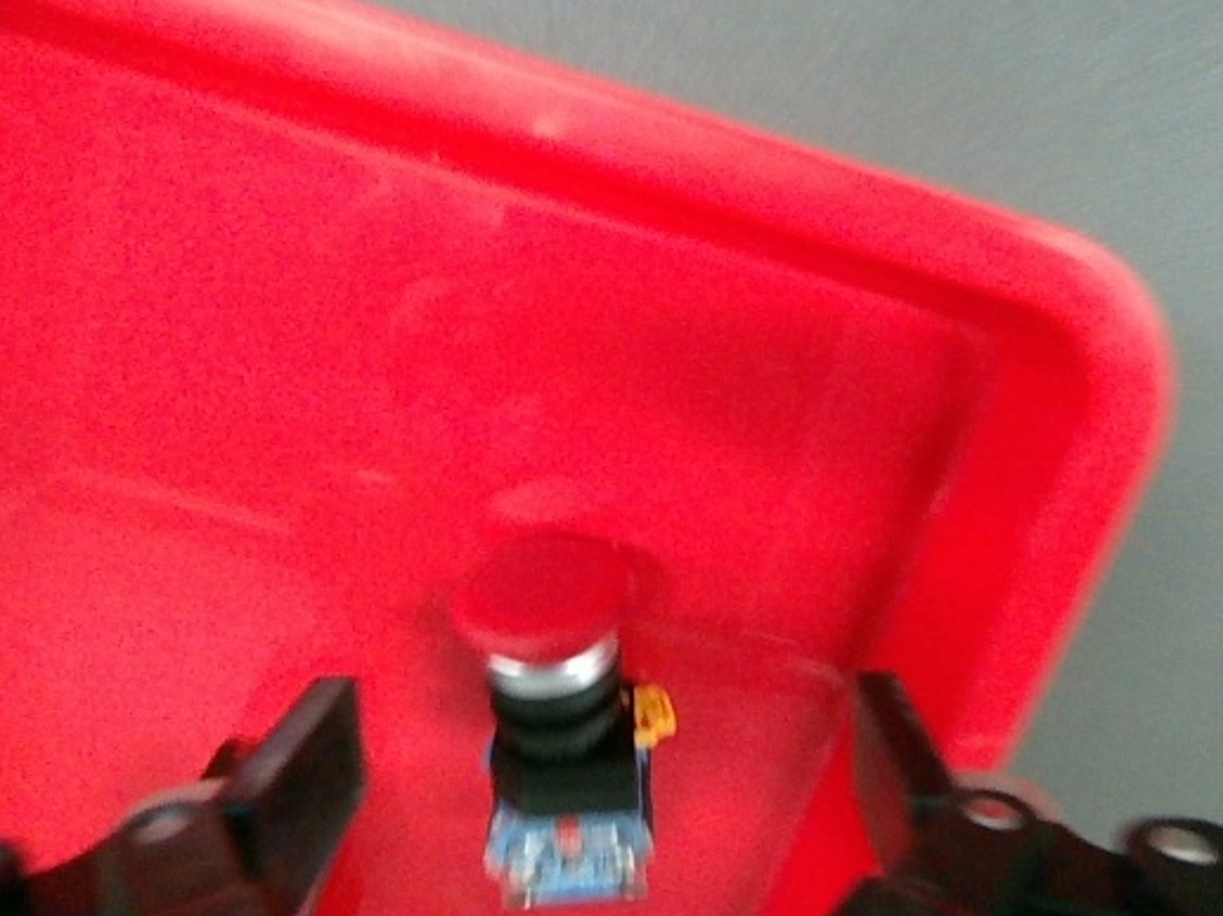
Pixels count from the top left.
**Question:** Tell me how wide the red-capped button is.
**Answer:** Around 3.8cm.

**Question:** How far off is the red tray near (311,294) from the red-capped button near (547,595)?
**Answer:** Around 7.9cm.

